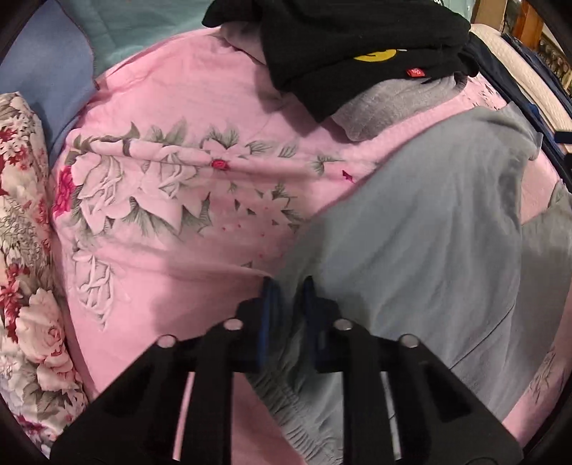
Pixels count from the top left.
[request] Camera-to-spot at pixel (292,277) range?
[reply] ~122 mm
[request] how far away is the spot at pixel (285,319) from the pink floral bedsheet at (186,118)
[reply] ~187 mm
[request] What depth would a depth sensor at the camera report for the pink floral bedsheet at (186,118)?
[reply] ~172 mm
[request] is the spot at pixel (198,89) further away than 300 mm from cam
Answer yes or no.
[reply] No
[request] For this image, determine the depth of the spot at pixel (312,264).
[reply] ~124 mm
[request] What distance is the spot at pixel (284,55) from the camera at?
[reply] ~107 mm
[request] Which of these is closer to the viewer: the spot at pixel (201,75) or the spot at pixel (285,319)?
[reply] The spot at pixel (285,319)
